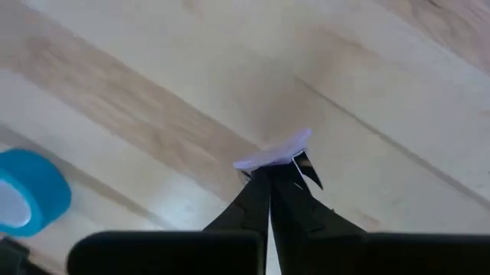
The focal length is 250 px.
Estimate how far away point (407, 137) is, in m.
0.124
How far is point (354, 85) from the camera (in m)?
0.119
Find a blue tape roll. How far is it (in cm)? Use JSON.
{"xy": [27, 190], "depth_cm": 16.7}
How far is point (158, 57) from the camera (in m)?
0.133
